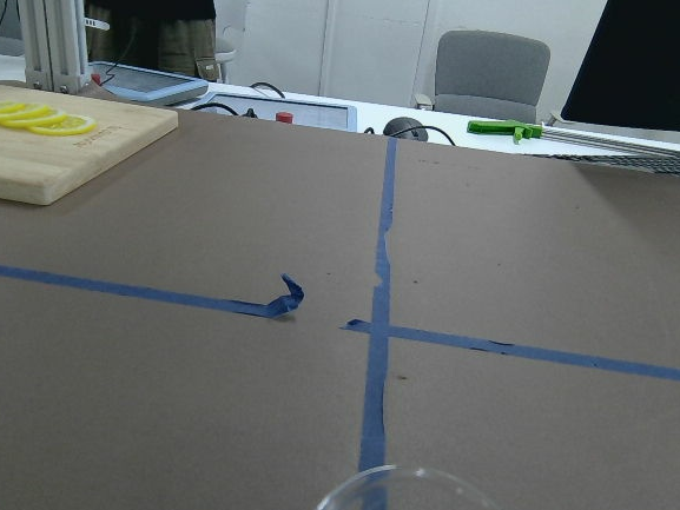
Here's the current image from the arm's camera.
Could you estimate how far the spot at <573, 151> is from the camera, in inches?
43.8 in

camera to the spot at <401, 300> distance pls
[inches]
12.9 in

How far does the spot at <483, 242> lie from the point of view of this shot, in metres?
0.416 m

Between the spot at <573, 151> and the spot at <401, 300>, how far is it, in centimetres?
92.9 cm

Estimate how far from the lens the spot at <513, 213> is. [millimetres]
476 mm

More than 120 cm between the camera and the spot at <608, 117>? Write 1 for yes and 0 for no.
0

